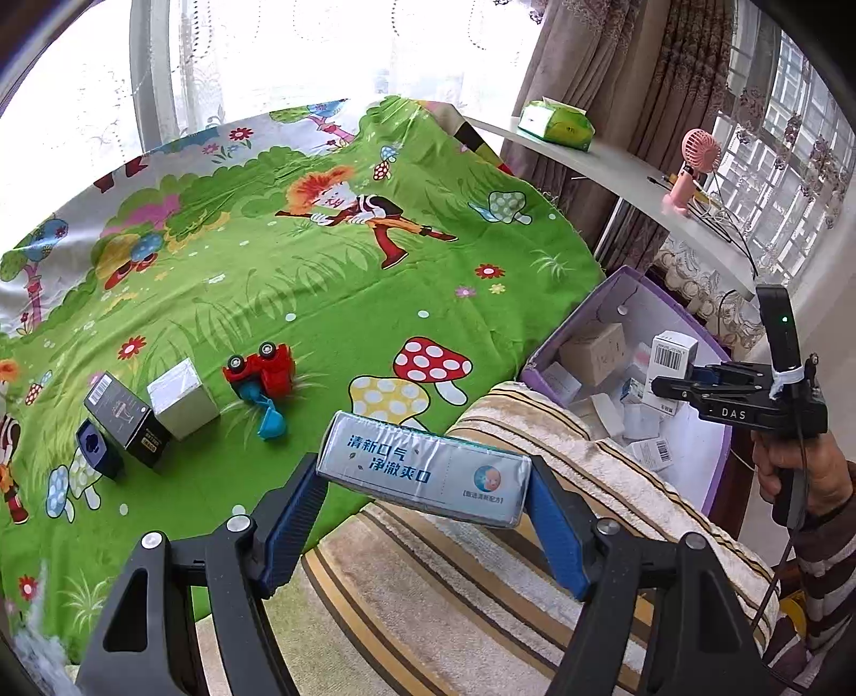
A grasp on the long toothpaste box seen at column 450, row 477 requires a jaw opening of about 2.5 cm.
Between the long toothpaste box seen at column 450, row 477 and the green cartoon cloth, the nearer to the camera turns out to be the long toothpaste box.
